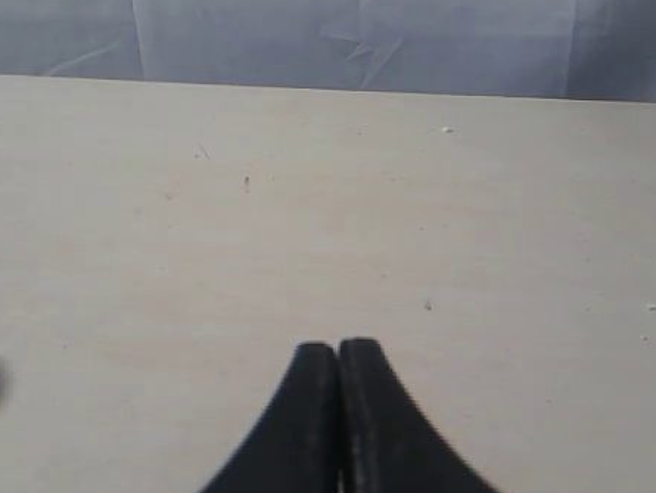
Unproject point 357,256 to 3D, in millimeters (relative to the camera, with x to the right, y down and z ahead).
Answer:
(20, 6, 489)

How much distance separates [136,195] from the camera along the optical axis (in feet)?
1.783

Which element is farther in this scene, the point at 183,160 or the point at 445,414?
the point at 183,160

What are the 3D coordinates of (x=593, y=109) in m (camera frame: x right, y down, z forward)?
(0.261, -0.135, 0.711)

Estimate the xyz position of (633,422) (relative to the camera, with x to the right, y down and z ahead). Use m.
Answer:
(0.155, 0.089, 0.379)

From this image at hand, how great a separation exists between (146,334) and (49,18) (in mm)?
517

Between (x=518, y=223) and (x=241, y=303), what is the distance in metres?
0.216

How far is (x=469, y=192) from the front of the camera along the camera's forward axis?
0.565m

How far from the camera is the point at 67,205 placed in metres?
0.529

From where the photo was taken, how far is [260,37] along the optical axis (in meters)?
0.781

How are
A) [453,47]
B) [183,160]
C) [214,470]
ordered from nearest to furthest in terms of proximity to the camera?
[214,470] → [183,160] → [453,47]

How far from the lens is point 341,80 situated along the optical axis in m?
0.801

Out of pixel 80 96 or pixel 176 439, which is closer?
pixel 176 439

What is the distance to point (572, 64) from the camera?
76.4cm

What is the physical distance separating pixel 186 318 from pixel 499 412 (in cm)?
18.4

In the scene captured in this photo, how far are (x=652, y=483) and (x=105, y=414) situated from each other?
0.264m

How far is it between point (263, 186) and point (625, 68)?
17.35 inches

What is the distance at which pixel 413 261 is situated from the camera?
0.485 metres

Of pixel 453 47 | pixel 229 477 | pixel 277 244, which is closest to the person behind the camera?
pixel 229 477

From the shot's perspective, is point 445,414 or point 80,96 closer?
point 445,414

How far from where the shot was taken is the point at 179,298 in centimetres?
44.6

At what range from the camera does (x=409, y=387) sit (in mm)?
391

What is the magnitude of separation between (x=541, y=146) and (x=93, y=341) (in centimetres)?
41.5
